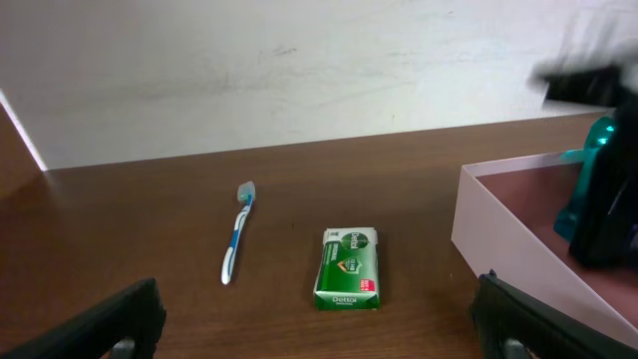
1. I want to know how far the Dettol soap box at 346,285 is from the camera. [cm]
28.0 cm
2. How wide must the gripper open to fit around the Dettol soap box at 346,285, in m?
0.052 m
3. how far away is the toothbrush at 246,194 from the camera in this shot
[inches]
18.1 in
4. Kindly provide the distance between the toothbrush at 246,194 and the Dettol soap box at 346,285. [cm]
23.1 cm
